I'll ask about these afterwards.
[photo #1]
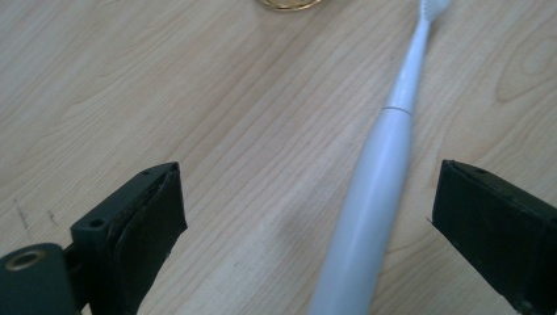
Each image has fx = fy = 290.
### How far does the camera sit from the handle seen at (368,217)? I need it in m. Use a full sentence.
Along the camera's viewing axis, the handle seen at (368,217) is 0.128 m out.

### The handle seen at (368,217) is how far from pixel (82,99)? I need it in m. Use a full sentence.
The distance of pixel (82,99) from the handle seen at (368,217) is about 0.233 m.

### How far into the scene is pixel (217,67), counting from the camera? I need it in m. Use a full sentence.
The estimated depth of pixel (217,67) from the camera is 0.199 m.

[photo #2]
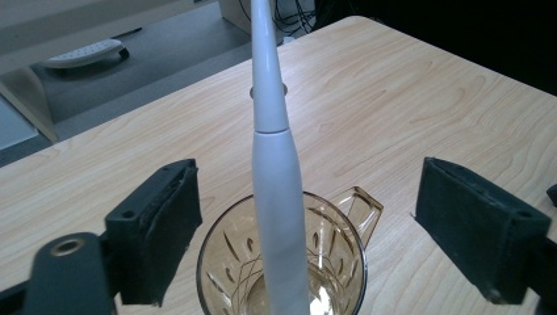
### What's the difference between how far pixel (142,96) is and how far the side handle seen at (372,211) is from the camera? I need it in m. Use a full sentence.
Compared with the side handle seen at (372,211), pixel (142,96) is farther from the lens by 1.262 m.

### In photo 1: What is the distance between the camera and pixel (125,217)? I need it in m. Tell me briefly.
The distance between the lens and pixel (125,217) is 0.064 m.

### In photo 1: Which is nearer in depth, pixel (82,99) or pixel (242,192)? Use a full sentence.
From the camera's viewpoint, the closer of pixel (82,99) and pixel (242,192) is pixel (242,192).

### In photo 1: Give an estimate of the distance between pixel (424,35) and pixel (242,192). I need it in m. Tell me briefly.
The distance from pixel (424,35) to pixel (242,192) is 0.138 m.

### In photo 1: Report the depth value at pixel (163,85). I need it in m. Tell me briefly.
The depth of pixel (163,85) is 0.208 m.

